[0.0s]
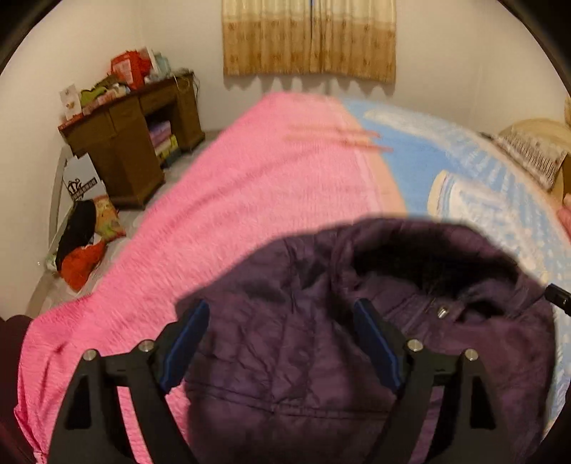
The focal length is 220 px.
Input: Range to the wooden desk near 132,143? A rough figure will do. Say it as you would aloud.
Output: thirty-nine inches
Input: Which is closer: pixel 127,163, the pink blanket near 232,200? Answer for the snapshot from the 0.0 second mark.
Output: the pink blanket near 232,200
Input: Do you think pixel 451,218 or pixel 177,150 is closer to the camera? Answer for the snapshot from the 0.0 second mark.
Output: pixel 451,218
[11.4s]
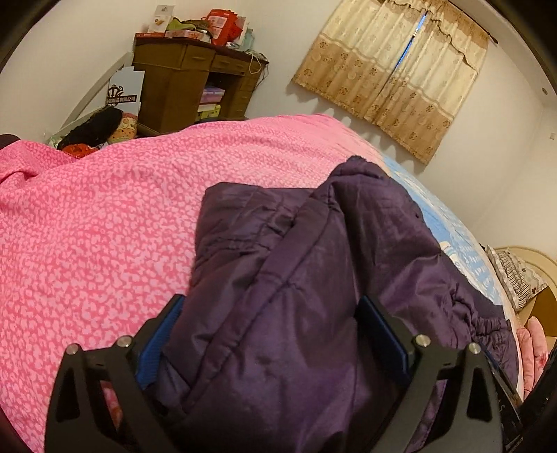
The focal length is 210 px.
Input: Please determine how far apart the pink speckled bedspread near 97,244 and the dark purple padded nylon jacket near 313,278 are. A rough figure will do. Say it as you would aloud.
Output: five inches
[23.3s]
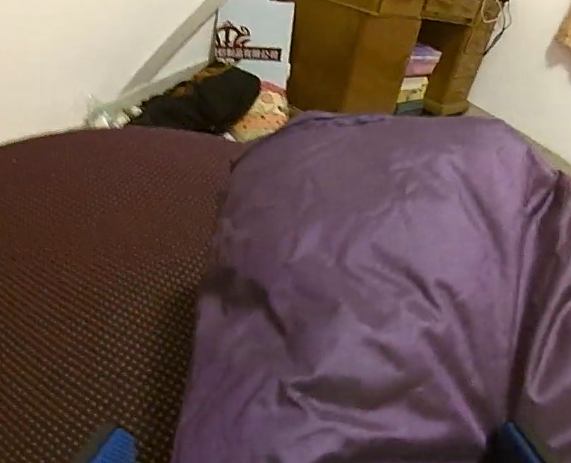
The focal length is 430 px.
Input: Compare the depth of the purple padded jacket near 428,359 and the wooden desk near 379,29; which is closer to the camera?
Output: the purple padded jacket
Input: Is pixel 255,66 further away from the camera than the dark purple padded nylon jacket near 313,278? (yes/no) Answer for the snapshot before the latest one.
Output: yes
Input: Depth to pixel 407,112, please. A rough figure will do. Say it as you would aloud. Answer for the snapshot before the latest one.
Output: fifty-three inches
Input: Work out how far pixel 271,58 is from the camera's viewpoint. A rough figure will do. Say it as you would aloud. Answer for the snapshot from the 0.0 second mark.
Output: fifty-one inches
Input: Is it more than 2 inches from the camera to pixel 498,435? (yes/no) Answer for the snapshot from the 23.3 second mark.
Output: yes
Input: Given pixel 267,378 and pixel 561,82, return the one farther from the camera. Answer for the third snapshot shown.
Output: pixel 561,82
